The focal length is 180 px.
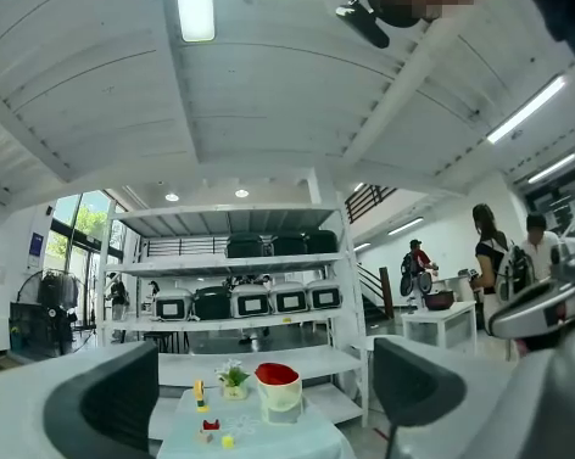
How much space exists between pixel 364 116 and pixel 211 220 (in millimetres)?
1977

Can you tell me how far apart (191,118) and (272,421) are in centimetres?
231.8

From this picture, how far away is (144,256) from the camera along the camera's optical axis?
62.32 inches

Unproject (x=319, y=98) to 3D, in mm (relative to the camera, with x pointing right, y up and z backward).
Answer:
(330, 1297, -1641)

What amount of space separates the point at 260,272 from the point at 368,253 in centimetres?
514.5

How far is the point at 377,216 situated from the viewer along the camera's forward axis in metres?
4.806

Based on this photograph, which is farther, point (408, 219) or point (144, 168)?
point (408, 219)

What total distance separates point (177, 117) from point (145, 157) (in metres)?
0.920

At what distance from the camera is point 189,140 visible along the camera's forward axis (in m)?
1.649

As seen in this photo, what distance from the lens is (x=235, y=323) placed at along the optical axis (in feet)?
3.467

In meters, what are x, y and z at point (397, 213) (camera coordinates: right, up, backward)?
(2.720, 0.442, -4.259)

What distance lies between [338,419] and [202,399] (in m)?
1.069

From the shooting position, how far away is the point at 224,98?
147.9cm

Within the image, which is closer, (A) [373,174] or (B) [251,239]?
(B) [251,239]

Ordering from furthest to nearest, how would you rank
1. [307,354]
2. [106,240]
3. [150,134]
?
[150,134]
[307,354]
[106,240]

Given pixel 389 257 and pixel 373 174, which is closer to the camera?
pixel 373 174

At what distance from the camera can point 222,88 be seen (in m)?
1.385

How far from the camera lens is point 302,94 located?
5.215 feet

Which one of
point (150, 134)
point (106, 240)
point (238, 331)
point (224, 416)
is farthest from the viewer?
point (238, 331)

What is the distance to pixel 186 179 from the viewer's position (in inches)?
79.59

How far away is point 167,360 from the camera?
3.683 ft

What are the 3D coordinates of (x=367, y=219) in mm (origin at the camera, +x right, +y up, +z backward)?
(2277, 310, -5109)

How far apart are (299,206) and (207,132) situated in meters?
1.323
